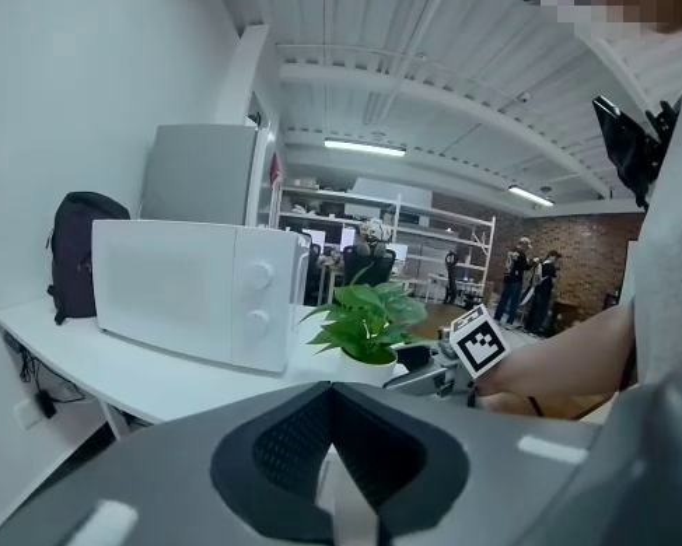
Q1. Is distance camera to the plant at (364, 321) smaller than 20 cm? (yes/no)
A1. no

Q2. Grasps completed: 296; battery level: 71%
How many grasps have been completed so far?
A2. 296 grasps have been completed.

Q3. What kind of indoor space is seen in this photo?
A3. An office or workshop space

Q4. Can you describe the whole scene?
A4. A white table against a wall holds a dark backpack, a white microwave and a leafy green plant in a white pot, with a grey gripper in the foreground. On the right, a person's arm is next to a device bearing a black-and-white square marker. Behind are shelves, desks with monitors, and people standing near a brick wall.

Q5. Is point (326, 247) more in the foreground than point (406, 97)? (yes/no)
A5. no

